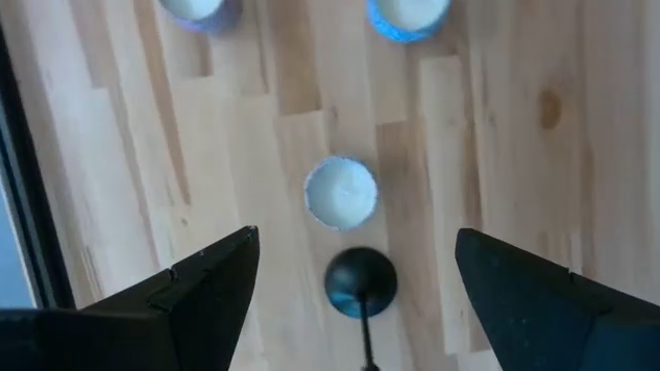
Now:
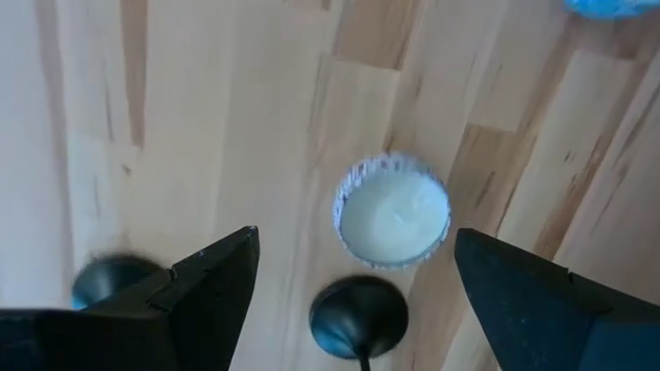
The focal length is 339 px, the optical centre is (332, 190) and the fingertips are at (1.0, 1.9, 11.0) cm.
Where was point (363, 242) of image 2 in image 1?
[331, 215]
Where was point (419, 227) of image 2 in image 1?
[364, 195]
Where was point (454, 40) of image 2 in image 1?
[345, 81]
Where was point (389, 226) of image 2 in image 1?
[345, 200]
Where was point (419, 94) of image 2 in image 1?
[338, 118]
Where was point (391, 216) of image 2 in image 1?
[342, 193]
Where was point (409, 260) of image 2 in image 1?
[365, 218]
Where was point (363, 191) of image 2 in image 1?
[316, 181]
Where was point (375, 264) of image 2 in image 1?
[345, 227]
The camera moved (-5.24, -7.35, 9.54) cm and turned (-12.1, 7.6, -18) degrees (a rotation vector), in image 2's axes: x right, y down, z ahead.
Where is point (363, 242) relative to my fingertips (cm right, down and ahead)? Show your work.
Match in image 1: (331, 215)
Lens distortion: small
Corrected for the turn = (331, 215) rotated by (12.1, -7.6, 18) degrees = (290, 135)
Disparity in y = 135 - 242 = -107 px
Pixels from centre = 135 - 190 = -55 px
Depth = (focal length × move down - pixels from centre × move ahead) / disparity = (339 × (-7.35) - (-55) × 9.54) / (-107) = (-2491.65 - (-524.7)) / (-107) = -1966.95 / (-107) = 18.4 cm
Right of the camera = (x - centre x) × depth / focal length = (363 - 332) × 18.4 / 339 = 1.7 cm
Down from the camera = (y - centre y) × depth / focal length = (242 - 190) × 18.4 / 339 = 2.8 cm
From the fingertips = (right, down, depth) - fingertips = (1.7, 2.8, 18.4) - (1.0, 1.9, 11.0) = (0.7, 0.9, 7.4) cm
Is that point where the fingertips would close? no
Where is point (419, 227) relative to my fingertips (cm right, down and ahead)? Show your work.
Match in image 1: (364, 195)
Lens distortion: small
Corrected for the turn = (364, 195) rotated by (12.1, -7.6, 18) degrees = (328, 127)
Disparity in y = 127 - 227 = -100 px
Pixels from centre = 127 - 190 = -63 px
Depth = (focal length × move down - pixels from centre × move ahead) / disparity = (339 × (-7.35) - (-63) × 9.54) / (-100) = (-2491.65 - (-601.02)) / (-100) = -1890.63 / (-100) = 18.9 cm
Right of the camera = (x - centre x) × depth / focal length = (419 - 332) × 18.9 / 339 = 4.9 cm
Down from the camera = (y - centre y) × depth / focal length = (227 - 190) × 18.9 / 339 = 2.1 cm
From the fingertips = (right, down, depth) - fingertips = (4.9, 2.1, 18.9) - (1.0, 1.9, 11.0) = (3.9, 0.2, 7.9) cm
Is that point where the fingertips would close? no
